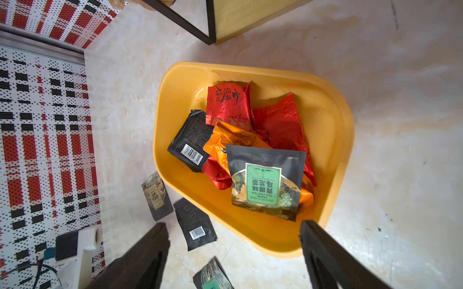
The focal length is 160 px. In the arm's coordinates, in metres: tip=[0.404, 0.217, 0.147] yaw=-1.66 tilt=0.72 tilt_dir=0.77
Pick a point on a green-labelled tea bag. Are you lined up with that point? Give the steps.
Green-labelled tea bag: pixel (263, 182)
Where the gripper would land, going straight down: (282, 192)
Offset right in the picture ≈ -0.019 m
Offset up in the picture ≈ 0.008 m
Picture right, in the arm's axes = (cos(yaw), sin(yaw)) = (cos(-1.66), sin(-1.66)) = (-0.089, -0.996)
Picture up, in the arm's axes = (-sin(yaw), cos(yaw)) = (0.996, -0.089)
Move = offset right × picture right + offset up × picture up = -0.019 × (-0.089, -0.996) + 0.008 × (0.996, -0.089) = (0.010, 0.018) m
Target = tip + move = (0.404, 0.217) + (0.010, 0.018) = (0.414, 0.235) m
Length of the move = √(0.010² + 0.018²) = 0.021 m
Lined up (within 0.02 m)? 0.021 ≥ 0.02, so no
